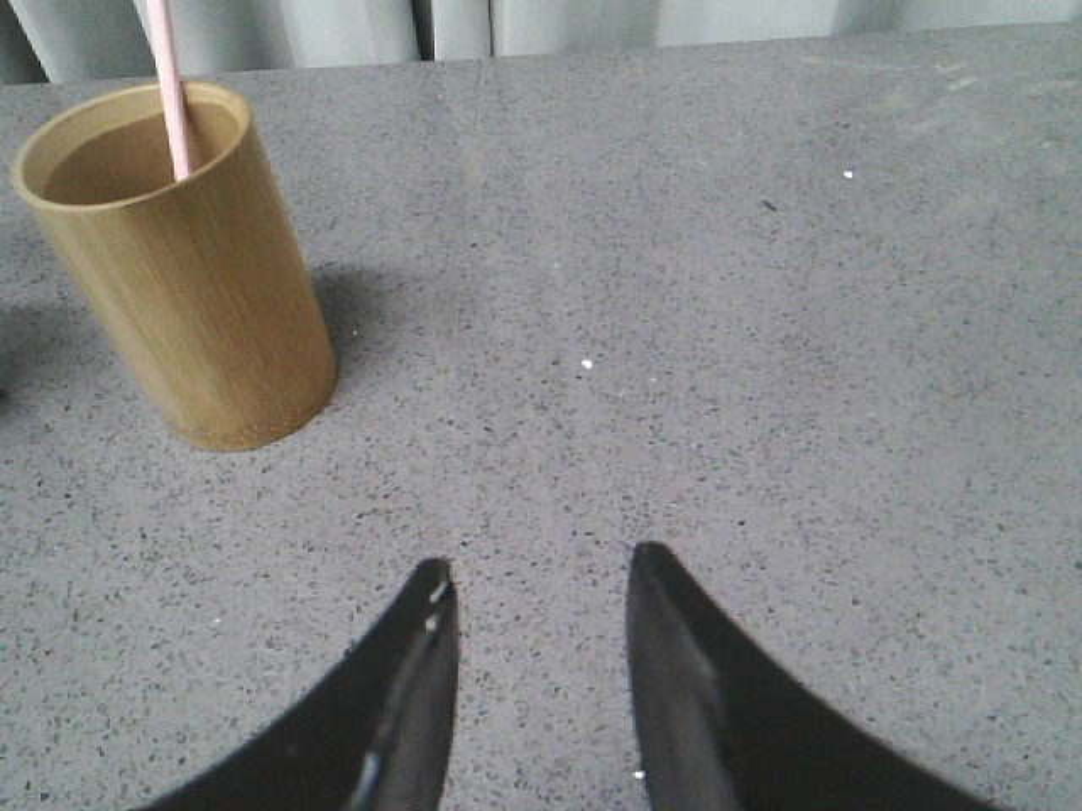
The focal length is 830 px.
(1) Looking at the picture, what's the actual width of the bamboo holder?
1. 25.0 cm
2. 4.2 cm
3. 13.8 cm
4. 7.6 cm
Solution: 4
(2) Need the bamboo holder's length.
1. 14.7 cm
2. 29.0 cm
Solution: 1
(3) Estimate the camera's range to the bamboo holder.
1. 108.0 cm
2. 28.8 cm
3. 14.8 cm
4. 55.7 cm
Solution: 2
